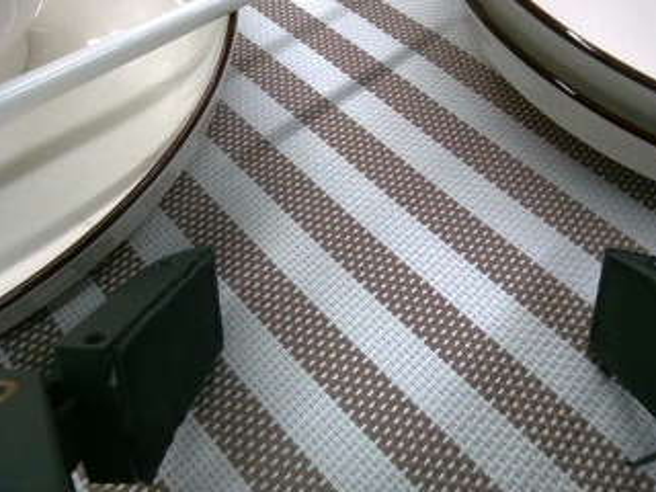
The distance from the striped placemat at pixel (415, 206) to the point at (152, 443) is 7.8 centimetres.
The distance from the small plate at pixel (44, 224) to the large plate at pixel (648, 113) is 13.0 centimetres.
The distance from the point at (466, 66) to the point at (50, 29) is 12.6 centimetres.
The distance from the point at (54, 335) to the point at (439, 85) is 12.0 centimetres.
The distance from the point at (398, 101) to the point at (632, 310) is 8.6 centimetres.
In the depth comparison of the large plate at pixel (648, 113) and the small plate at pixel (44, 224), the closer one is the large plate.
